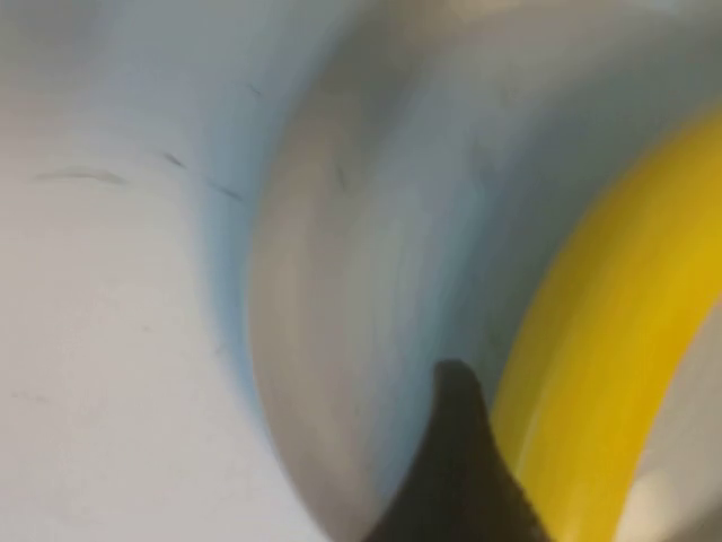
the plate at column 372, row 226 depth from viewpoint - 7.5in
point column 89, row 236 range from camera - 7.6in
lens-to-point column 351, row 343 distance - 7.7in
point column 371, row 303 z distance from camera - 7.6in
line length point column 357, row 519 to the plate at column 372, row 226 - 3.4in
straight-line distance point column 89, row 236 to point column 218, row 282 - 1.5in
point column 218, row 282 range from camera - 7.7in
